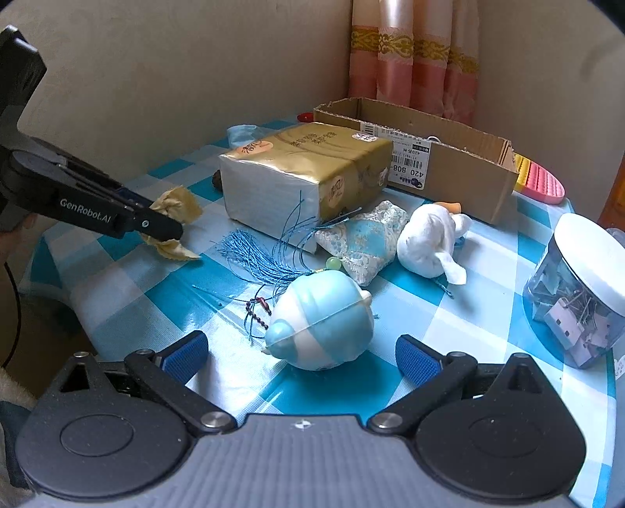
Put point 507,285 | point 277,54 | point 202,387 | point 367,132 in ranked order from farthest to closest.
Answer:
point 277,54 → point 367,132 → point 507,285 → point 202,387

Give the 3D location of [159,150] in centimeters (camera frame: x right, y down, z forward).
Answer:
(-20.3, -16.8, 35.1)

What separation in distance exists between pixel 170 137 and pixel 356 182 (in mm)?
296

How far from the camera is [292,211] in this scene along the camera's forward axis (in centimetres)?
19.9

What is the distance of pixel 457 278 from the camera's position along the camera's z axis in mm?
167

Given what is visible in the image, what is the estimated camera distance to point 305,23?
0.428 metres

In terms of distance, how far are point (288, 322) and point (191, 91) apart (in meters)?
0.394

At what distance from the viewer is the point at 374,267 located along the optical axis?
0.186m

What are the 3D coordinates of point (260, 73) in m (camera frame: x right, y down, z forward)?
(-0.076, -0.344, 0.423)

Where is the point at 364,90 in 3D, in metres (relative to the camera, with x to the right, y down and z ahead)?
(0.148, -0.440, 0.608)

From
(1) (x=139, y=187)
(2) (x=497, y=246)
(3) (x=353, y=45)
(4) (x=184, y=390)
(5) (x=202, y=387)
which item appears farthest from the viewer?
(3) (x=353, y=45)

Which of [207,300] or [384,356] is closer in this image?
[384,356]

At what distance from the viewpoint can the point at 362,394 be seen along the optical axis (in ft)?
0.446

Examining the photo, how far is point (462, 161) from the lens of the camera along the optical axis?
0.233 metres

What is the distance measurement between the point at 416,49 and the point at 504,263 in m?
0.576

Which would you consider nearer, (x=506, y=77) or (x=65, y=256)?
(x=65, y=256)

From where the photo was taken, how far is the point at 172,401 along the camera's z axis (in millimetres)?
62

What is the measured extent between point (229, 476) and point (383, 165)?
0.265 metres

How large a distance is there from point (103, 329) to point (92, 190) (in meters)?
0.090

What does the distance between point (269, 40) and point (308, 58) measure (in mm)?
124

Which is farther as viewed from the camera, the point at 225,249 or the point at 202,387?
the point at 225,249

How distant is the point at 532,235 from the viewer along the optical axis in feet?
0.828

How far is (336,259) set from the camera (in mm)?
185
